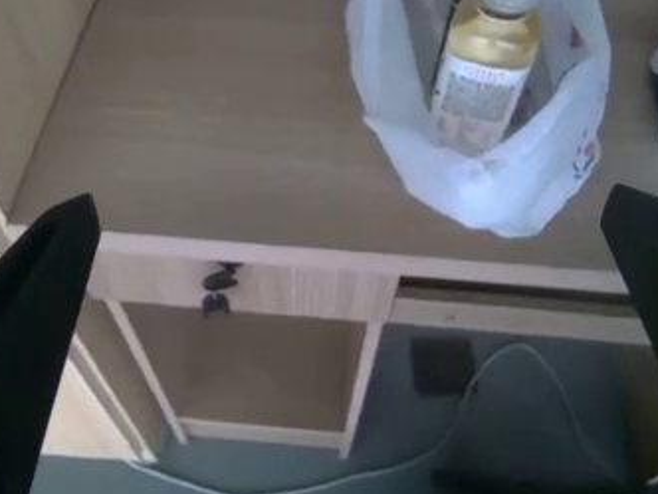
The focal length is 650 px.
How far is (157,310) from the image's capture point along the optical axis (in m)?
0.821

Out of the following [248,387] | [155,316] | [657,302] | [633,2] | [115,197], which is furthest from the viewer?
[248,387]

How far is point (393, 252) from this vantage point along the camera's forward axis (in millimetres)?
511

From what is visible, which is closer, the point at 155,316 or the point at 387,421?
the point at 155,316

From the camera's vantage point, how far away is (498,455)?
1135mm

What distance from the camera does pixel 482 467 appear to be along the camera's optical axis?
1123mm

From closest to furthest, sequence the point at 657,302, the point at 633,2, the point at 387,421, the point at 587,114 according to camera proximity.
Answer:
the point at 657,302
the point at 587,114
the point at 633,2
the point at 387,421

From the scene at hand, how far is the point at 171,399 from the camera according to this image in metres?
0.945

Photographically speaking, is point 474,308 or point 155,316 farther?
point 155,316

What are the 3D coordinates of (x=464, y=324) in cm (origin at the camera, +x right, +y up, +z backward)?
(12.5, -7.4, -63.6)

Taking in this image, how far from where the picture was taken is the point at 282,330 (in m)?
1.124

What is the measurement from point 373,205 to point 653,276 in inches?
16.49

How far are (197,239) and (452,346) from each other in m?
0.828

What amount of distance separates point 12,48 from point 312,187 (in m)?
0.258

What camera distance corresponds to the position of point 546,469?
1.128 meters

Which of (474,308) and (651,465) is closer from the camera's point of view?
(474,308)

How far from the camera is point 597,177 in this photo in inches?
22.23

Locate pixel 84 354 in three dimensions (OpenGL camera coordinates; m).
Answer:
(-0.275, -0.120, -0.716)

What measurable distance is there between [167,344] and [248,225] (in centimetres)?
44.4

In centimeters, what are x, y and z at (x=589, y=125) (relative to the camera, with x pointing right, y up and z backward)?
(17.6, 8.2, -46.3)

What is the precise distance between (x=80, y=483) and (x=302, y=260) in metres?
0.779

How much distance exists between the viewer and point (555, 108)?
429 mm

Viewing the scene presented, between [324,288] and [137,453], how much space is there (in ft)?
1.911
